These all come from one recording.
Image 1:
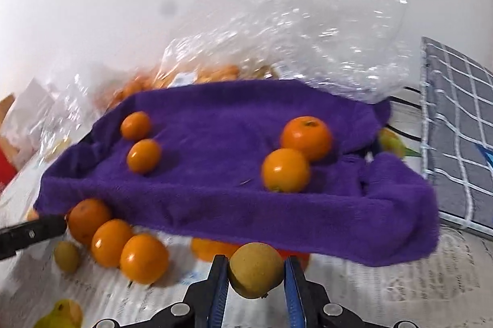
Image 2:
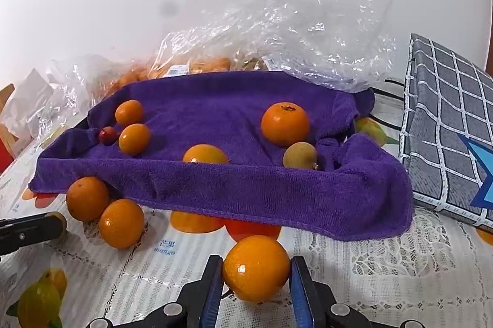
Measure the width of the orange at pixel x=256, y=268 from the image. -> Around 31 millimetres, I'd say.
